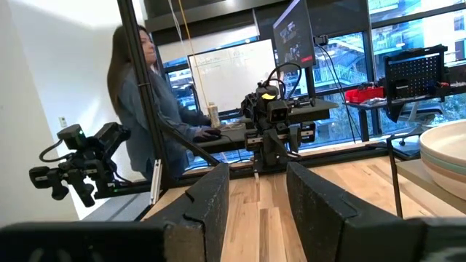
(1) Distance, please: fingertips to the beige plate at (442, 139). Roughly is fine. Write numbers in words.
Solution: twenty-eight centimetres
